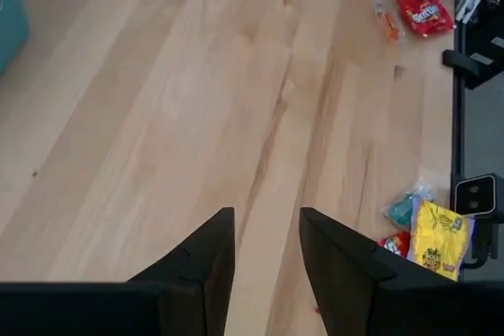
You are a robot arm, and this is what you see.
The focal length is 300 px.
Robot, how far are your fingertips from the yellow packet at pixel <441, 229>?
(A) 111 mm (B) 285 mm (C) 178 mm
B
